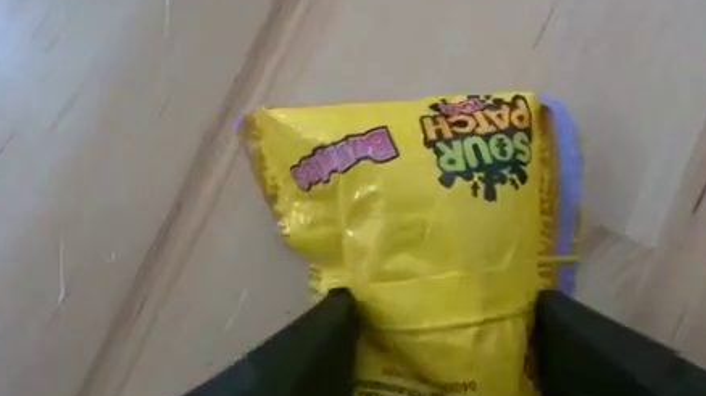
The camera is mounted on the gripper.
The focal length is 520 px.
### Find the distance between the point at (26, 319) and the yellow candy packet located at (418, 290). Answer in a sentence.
The yellow candy packet located at (418, 290) lies at a distance from the point at (26, 319) of about 8.7 cm.

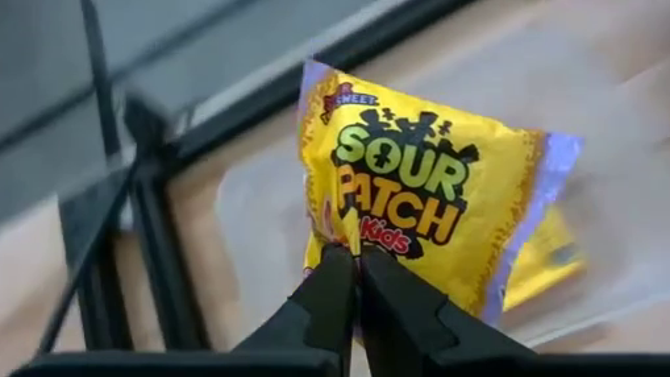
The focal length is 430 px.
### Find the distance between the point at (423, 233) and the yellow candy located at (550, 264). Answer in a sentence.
The yellow candy located at (550, 264) lies at a distance from the point at (423, 233) of about 14.4 cm.

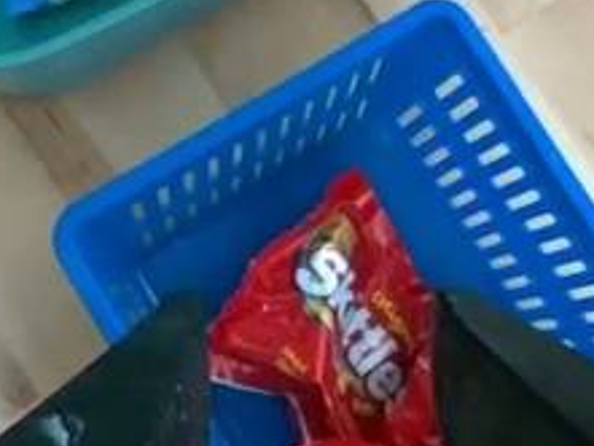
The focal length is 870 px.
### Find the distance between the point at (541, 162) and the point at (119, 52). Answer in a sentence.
The point at (119, 52) lies at a distance from the point at (541, 162) of about 10.8 cm.

